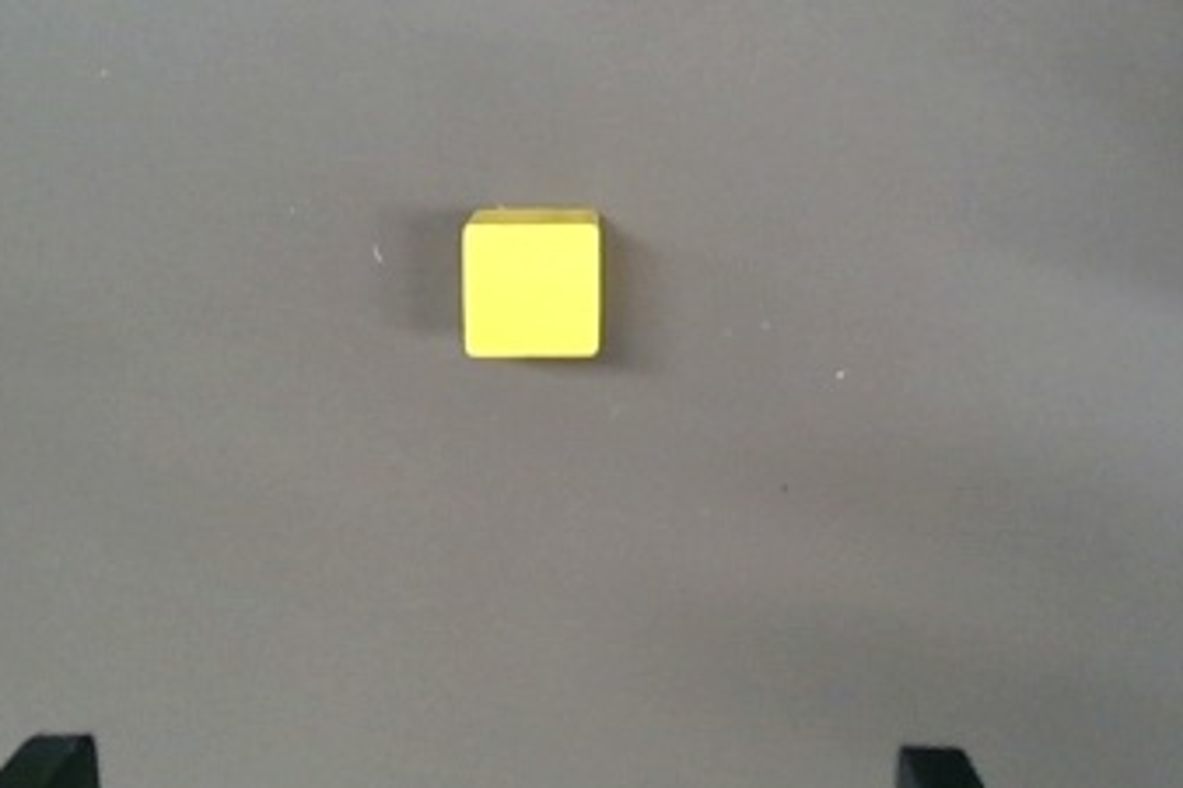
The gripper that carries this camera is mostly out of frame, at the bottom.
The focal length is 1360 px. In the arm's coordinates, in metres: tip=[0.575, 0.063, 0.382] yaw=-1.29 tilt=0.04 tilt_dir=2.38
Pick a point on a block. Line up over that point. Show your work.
Block: pixel (530, 285)
Going straight down, the gripper lands at: (597, 321)
Error right in the picture ≈ -0.024 m
Error up in the picture ≈ 0.013 m
Picture right, in the arm's axes = (cos(yaw), sin(yaw)) = (cos(-1.29), sin(-1.29)) = (0.277, -0.961)
Picture up, in the arm's axes = (-sin(yaw), cos(yaw)) = (0.961, 0.277)
Move = error right × picture right + error up × picture up = -0.024 × (0.277, -0.961) + 0.013 × (0.961, 0.277) = (0.006, 0.027) m
New position = tip + move = (0.575, 0.063) + (0.006, 0.027) = (0.581, 0.090) m
Distance to move = √(0.006² + 0.027²) = 0.028 m
Lined up already (within 0.02 m)? 0.028 ≥ 0.02, so no
